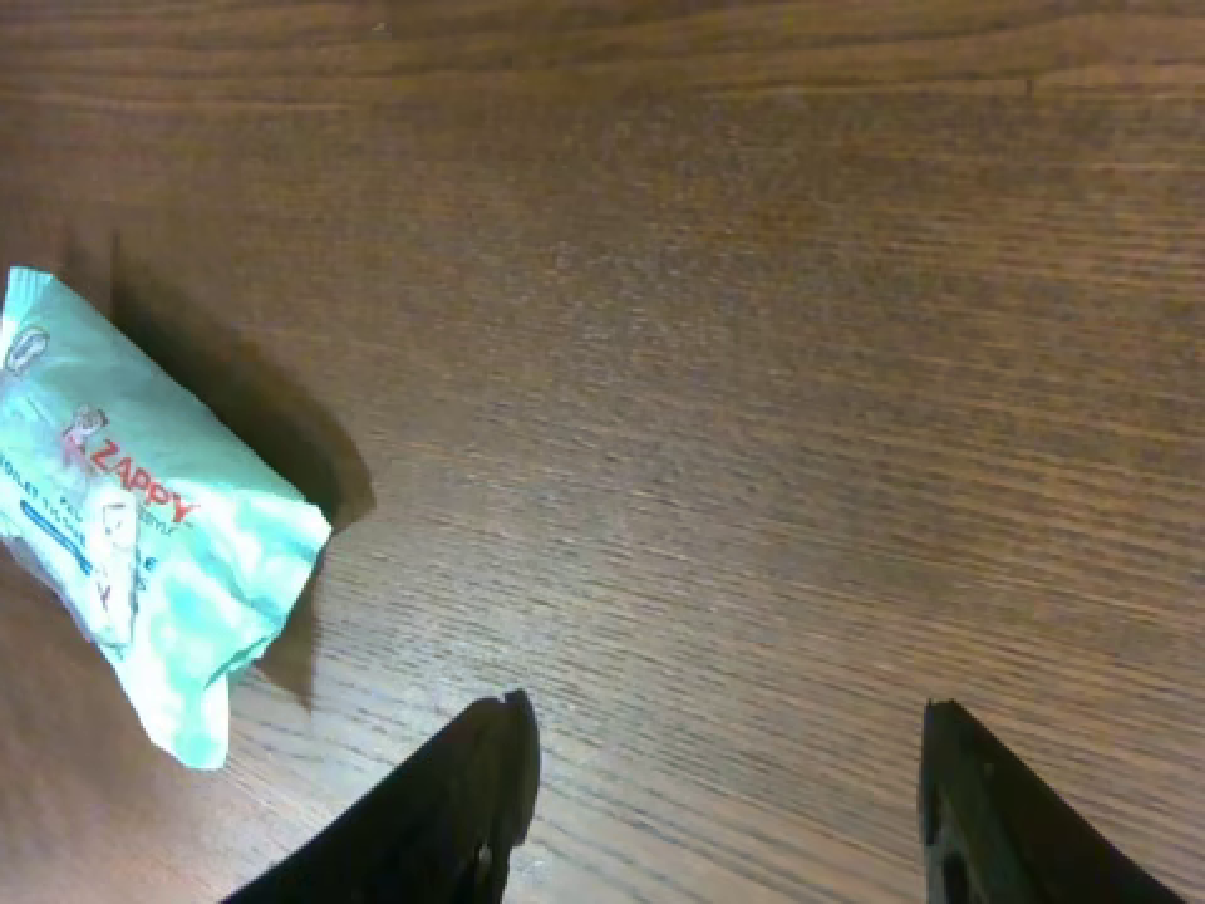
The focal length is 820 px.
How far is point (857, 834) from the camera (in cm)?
14.2
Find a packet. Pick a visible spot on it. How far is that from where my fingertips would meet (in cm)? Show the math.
Where the fingertips would meet: pixel (704, 748), depth: about 9.5 cm
Packet: pixel (124, 493), depth: about 19.0 cm
Ahead = object depth - fingertip depth = 19.0 - 9.5 = 9.5 cm
Right of the fingertips: about -13.7 cm
Down from the fingertips: about -2.4 cm
Straight-line distance = sqrt(ahead^2 + right^2 + down^2) = sqrt(9.5^2 + (-13.7)^2 + (-2.4)^2) = 16.8 cm
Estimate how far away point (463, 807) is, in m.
0.078
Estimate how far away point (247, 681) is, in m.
0.228
